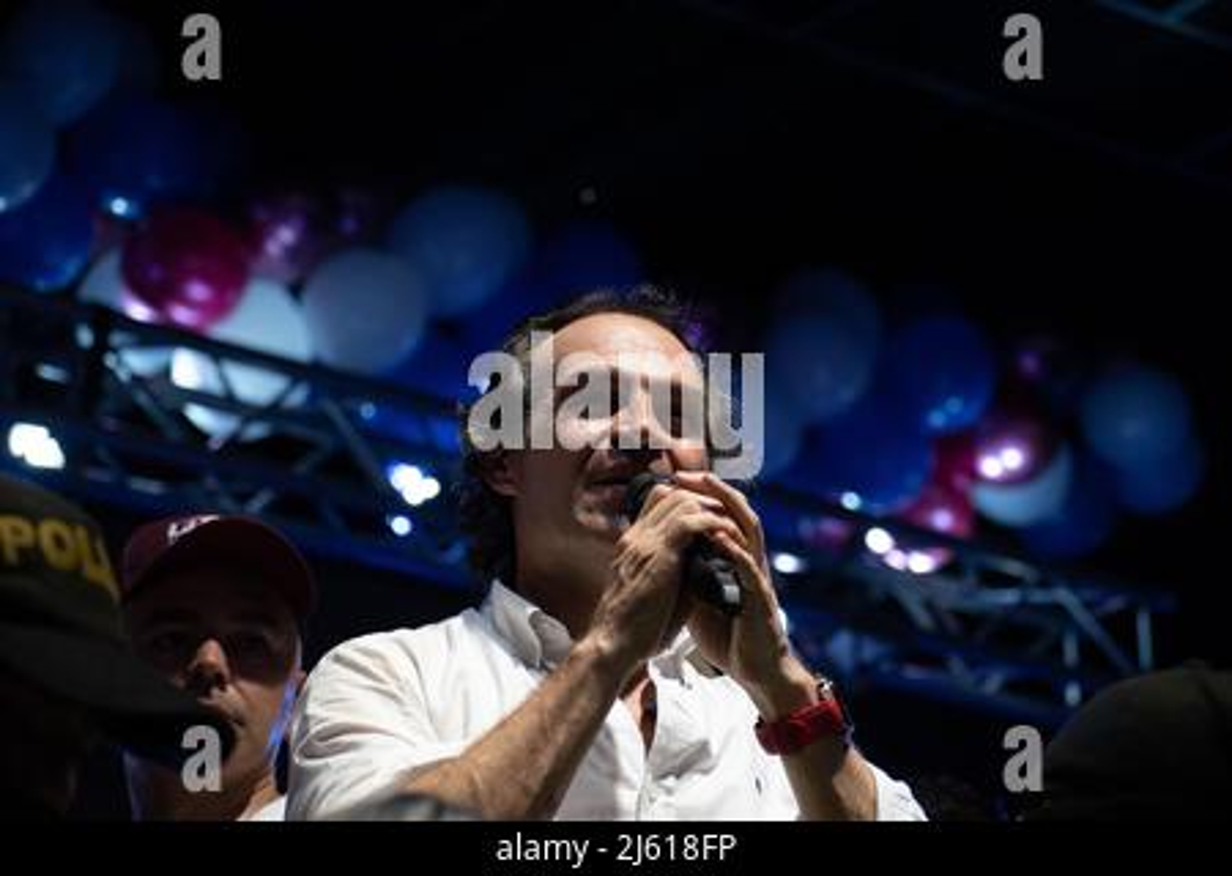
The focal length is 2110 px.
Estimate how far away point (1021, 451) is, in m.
6.184
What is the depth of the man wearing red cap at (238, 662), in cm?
259.8
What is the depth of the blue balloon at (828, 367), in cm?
577.0
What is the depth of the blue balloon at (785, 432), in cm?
571.5
